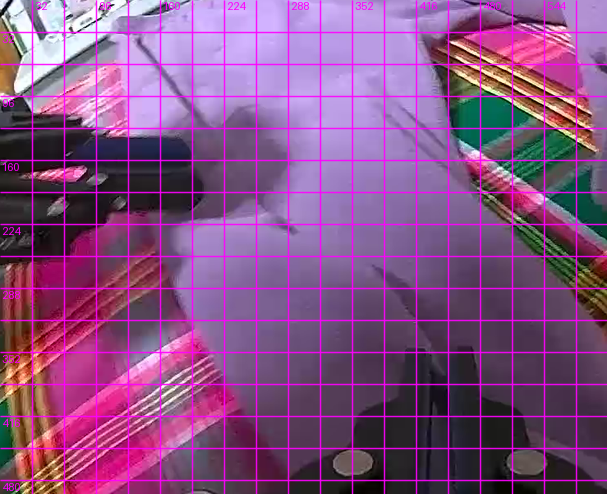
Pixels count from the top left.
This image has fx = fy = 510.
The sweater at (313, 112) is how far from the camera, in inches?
9.7 in.
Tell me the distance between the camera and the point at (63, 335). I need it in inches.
8.8 in.
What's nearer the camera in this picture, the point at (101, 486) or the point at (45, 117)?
The point at (101, 486).
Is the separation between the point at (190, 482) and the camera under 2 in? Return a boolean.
False
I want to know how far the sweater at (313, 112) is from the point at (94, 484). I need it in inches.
7.6 in.
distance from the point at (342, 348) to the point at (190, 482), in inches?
2.8 in.
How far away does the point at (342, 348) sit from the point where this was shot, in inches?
6.2 in.
